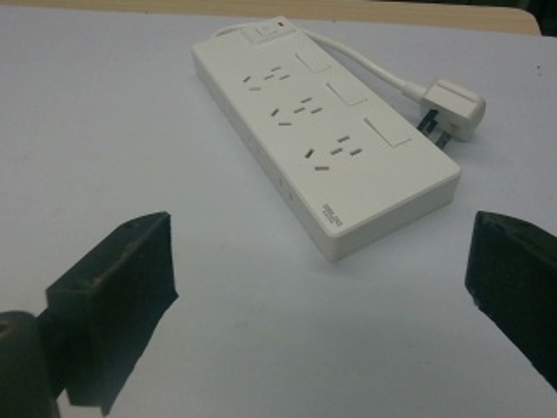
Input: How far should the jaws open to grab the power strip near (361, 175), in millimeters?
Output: 87
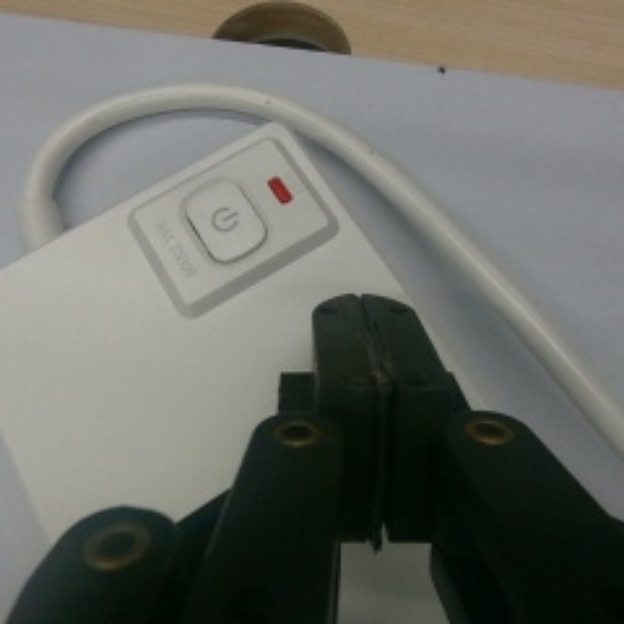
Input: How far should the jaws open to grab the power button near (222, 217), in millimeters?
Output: 13
